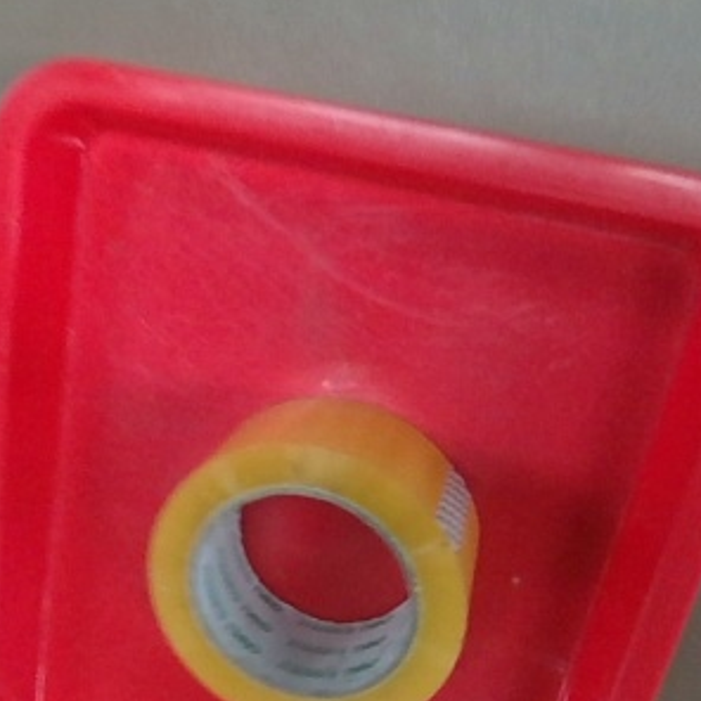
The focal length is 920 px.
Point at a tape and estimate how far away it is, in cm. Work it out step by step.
Position in the image: (299, 673)
Endpoints: (207, 688), (442, 454)
Size in pixels = sqrt((442 - 207)**2 + (688 - 454)**2) = 332 px
Real size ~ 12.0 cm
Depth = focal length * real size / size in pixels = 920 * 12.0 / 332 = 33.3 cm
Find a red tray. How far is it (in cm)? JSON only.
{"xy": [209, 254], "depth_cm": 33.4}
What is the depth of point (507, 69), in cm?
28.8
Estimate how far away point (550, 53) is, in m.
0.28
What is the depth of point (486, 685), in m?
0.36
